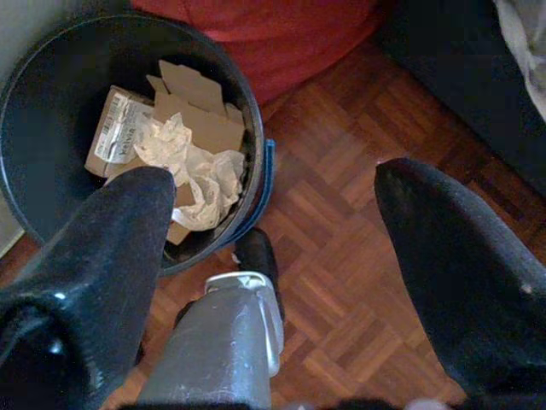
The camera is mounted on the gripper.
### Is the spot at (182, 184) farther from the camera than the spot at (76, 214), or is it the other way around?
The spot at (182, 184).

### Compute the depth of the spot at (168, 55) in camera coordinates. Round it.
Roughly 40 centimeters.

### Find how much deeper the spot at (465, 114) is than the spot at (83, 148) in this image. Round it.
Roughly 12 centimeters.

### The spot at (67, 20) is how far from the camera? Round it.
Roughly 37 centimeters.

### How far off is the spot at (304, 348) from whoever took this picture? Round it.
Roughly 64 centimeters.

